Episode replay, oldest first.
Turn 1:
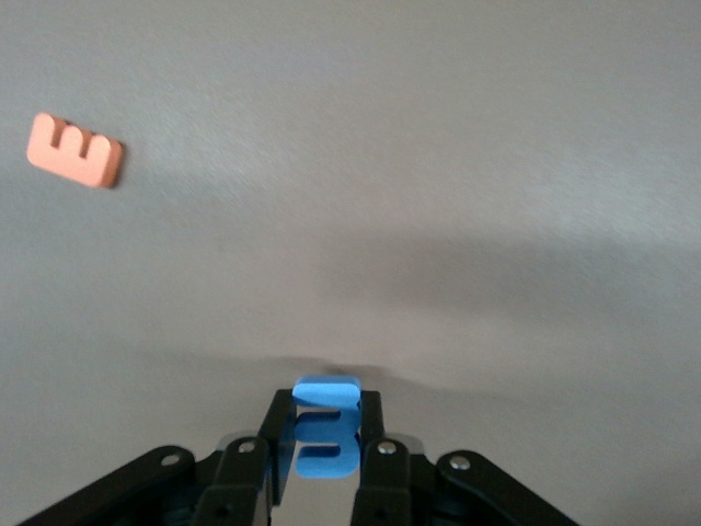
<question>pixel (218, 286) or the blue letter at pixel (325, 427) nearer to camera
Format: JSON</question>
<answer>{"answer": "blue letter at pixel (325, 427)"}</answer>
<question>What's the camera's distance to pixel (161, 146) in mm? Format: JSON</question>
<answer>{"answer_mm": 168}</answer>
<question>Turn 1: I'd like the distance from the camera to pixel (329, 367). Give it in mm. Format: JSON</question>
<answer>{"answer_mm": 177}</answer>
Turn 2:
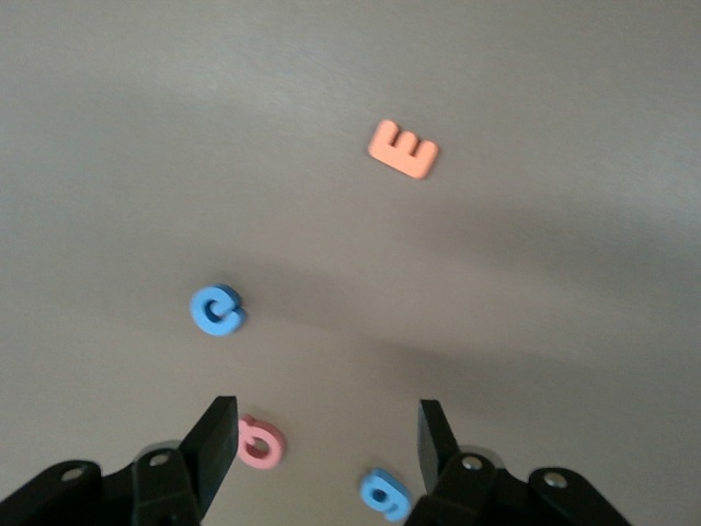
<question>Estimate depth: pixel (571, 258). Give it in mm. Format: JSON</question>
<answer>{"answer_mm": 226}</answer>
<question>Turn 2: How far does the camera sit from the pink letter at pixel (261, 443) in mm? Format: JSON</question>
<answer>{"answer_mm": 290}</answer>
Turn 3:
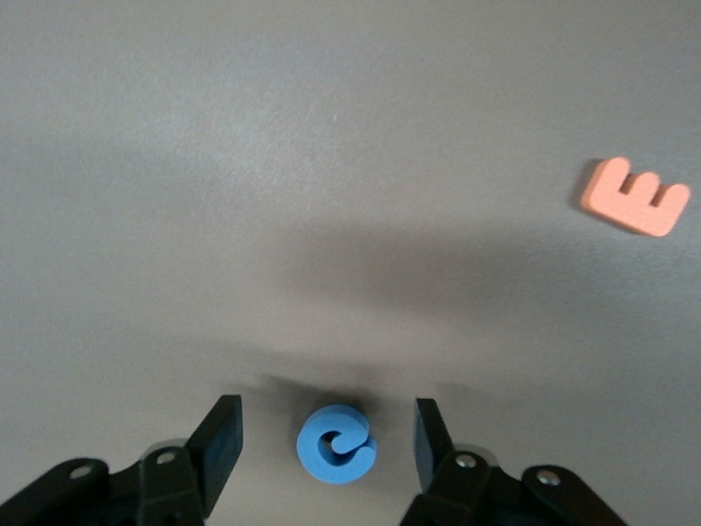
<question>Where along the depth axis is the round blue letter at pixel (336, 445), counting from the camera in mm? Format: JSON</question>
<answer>{"answer_mm": 175}</answer>
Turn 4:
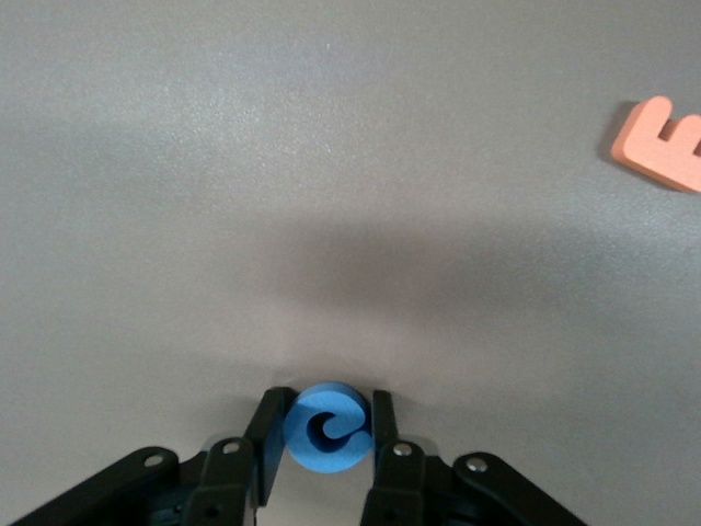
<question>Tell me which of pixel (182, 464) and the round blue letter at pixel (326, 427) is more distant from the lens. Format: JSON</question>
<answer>{"answer": "round blue letter at pixel (326, 427)"}</answer>
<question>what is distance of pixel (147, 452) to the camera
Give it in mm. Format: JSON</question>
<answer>{"answer_mm": 110}</answer>
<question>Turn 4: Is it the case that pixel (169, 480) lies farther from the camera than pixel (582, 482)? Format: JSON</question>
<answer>{"answer": false}</answer>
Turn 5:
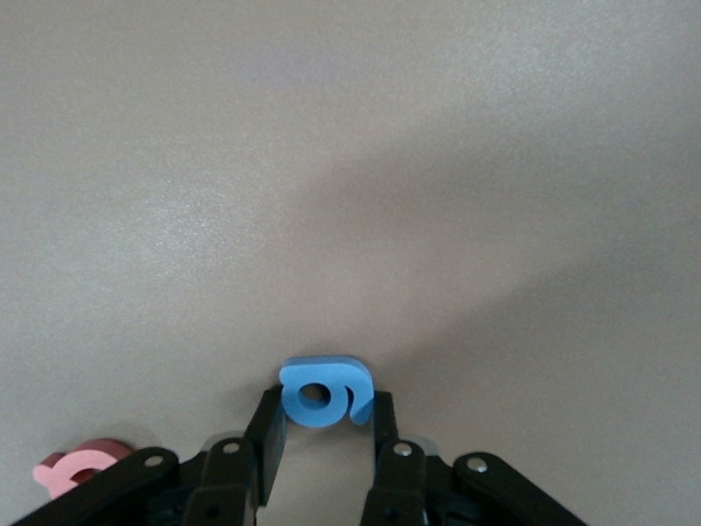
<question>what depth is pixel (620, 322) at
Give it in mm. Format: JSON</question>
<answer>{"answer_mm": 153}</answer>
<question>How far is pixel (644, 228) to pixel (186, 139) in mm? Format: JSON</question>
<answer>{"answer_mm": 163}</answer>
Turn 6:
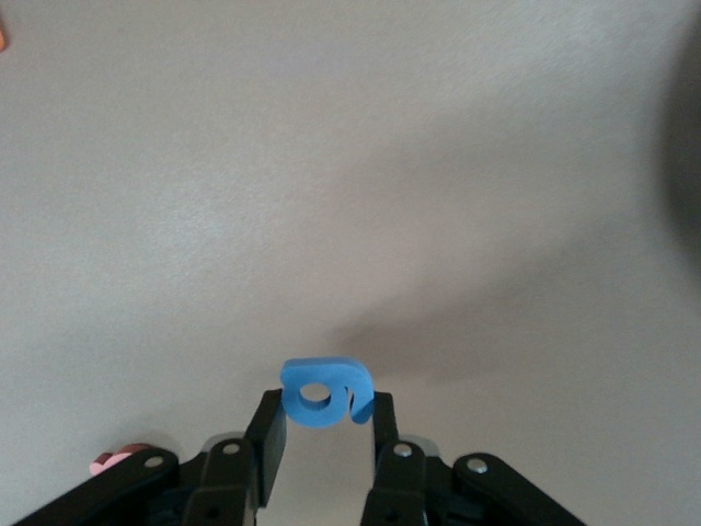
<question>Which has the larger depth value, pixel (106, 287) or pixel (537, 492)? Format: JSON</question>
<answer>{"answer": "pixel (106, 287)"}</answer>
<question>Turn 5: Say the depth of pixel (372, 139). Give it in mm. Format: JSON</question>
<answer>{"answer_mm": 145}</answer>
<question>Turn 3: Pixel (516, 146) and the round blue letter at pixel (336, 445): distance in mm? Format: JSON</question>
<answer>{"answer_mm": 138}</answer>
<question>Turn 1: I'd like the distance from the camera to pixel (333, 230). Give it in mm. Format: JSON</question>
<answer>{"answer_mm": 169}</answer>
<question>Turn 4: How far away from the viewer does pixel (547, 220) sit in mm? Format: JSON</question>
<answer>{"answer_mm": 144}</answer>
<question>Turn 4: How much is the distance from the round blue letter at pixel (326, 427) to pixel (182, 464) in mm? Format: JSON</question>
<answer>{"answer_mm": 50}</answer>
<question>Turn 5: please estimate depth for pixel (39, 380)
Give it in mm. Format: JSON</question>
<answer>{"answer_mm": 159}</answer>
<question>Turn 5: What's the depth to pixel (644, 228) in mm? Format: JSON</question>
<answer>{"answer_mm": 148}</answer>
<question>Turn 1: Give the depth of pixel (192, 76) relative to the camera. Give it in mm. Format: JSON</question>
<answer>{"answer_mm": 164}</answer>
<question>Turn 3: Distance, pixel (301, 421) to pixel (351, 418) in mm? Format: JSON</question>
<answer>{"answer_mm": 24}</answer>
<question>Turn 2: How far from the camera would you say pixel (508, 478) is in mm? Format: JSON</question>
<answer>{"answer_mm": 112}</answer>
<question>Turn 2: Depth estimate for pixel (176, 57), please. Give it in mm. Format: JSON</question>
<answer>{"answer_mm": 239}</answer>
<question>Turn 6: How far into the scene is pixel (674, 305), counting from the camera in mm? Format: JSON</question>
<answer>{"answer_mm": 180}</answer>
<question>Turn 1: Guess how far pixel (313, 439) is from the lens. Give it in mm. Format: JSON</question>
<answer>{"answer_mm": 149}</answer>
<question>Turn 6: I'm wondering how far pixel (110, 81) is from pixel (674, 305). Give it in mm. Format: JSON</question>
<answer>{"answer_mm": 259}</answer>
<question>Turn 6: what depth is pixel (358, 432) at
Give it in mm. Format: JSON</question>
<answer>{"answer_mm": 202}</answer>
